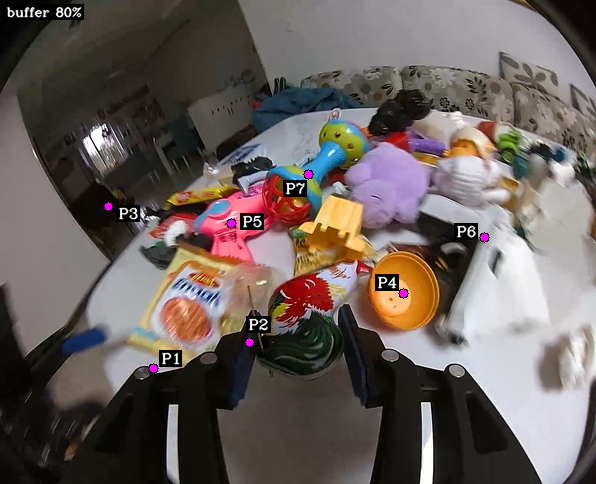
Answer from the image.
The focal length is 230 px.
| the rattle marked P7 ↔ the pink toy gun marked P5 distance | 9.3 cm |
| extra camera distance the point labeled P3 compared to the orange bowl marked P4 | 179.9 cm |
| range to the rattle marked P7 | 20.5 cm |
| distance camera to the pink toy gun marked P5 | 23.0 cm |
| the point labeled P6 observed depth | 11.9 cm |
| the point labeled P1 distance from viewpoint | 16.5 cm |
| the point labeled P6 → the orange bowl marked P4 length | 7.2 cm |
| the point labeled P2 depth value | 9.3 cm |
